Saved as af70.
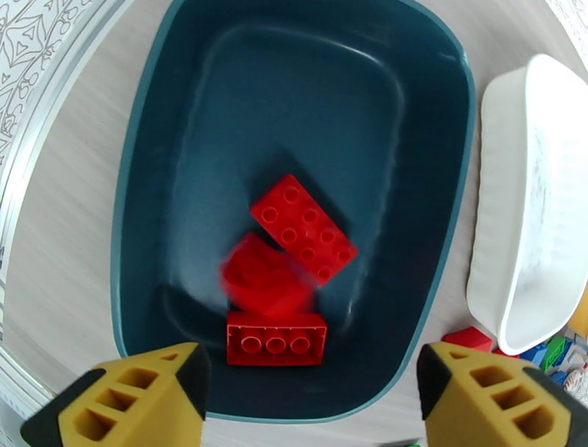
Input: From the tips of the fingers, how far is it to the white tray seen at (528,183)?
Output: About 17.9 cm
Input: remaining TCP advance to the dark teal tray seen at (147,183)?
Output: About 7.5 cm
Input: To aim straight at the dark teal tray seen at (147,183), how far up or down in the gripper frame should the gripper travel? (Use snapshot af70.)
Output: 3.5 cm up
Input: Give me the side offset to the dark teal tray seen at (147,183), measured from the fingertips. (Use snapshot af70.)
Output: 8.0 cm left
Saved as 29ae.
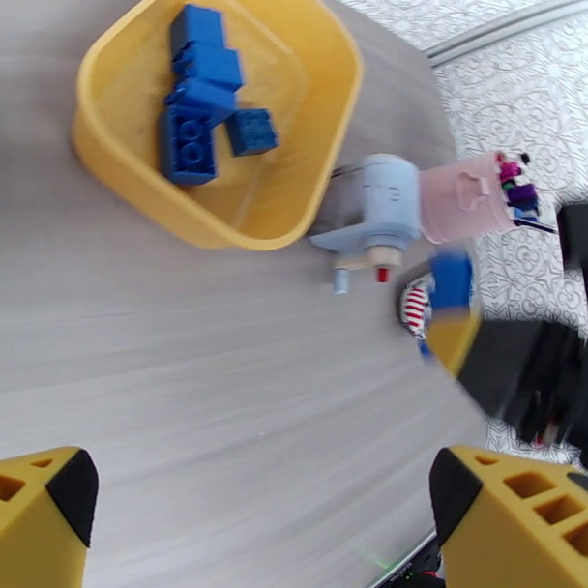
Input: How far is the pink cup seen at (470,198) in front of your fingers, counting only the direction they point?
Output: About 31.5 cm
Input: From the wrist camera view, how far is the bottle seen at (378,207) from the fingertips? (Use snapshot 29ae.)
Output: About 23.1 cm
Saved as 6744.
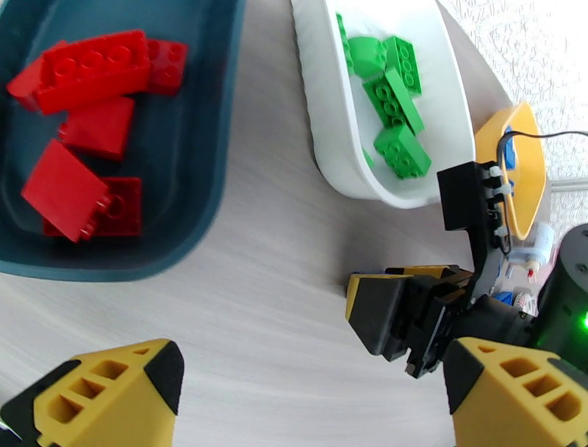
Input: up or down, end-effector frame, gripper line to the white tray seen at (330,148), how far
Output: 2.9 cm up
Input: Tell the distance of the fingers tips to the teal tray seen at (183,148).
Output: About 15.6 cm
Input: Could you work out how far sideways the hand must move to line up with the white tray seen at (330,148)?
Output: 1.8 cm right
